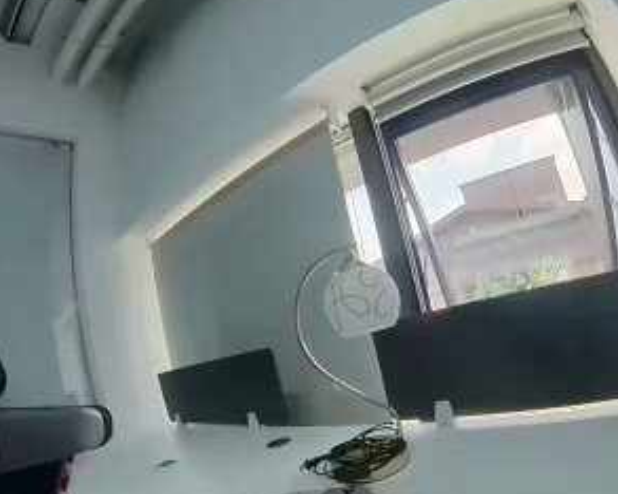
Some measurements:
Question: How much is the distance from the surface at (372,214) to the surface at (117,345) in meters?
Answer: about 1.376 m

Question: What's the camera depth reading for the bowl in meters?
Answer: not in the image

Question: Give a pixel on a lamp, and its distance along the optical axis in meters.
Answer: (361,298), 0.480 m

Question: Tell me the distance from the camera to the surface at (258,210). Measure in meters.
Answer: about 1.245 m

